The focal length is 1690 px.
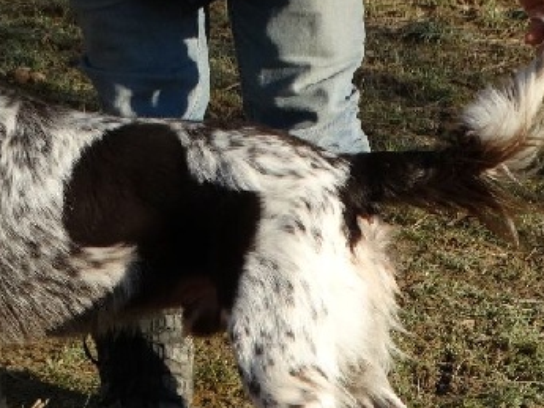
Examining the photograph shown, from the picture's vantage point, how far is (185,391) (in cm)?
446

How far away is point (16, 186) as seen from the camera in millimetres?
3977

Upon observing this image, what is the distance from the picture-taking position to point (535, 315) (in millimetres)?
5429

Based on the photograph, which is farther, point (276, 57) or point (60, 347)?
point (60, 347)

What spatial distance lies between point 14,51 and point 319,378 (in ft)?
12.7

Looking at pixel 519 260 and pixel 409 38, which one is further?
pixel 409 38

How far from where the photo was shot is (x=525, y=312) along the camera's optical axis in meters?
5.44

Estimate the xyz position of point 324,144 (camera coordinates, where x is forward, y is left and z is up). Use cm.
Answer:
(425, -13, 15)

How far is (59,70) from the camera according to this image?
715 cm

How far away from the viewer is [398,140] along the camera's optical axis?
671cm

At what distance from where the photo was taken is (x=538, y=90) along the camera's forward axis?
12.0ft

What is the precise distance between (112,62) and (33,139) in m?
0.37

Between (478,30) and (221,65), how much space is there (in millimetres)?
1374

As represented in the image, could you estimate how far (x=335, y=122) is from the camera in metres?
4.28

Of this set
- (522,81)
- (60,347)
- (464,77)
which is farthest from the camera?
(464,77)

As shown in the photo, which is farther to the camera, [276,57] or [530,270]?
[530,270]

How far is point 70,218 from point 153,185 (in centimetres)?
22

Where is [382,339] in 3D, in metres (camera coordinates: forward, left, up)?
(4.03, -0.26, -0.32)

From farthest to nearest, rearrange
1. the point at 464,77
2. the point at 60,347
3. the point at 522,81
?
the point at 464,77, the point at 60,347, the point at 522,81

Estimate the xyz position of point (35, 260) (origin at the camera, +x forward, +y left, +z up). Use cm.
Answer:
(399, 56, -13)

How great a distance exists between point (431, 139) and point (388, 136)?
170 mm

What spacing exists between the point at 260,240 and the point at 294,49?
595 mm

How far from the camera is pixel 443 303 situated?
5483 mm
